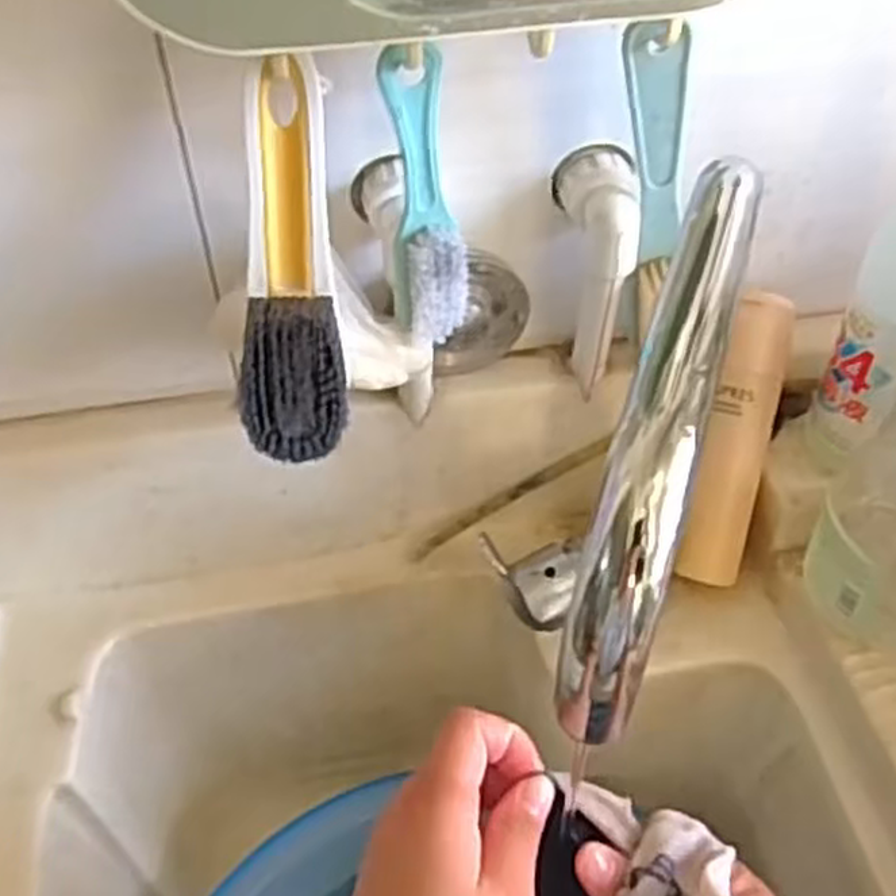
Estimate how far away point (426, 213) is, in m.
0.442
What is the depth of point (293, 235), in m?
0.422
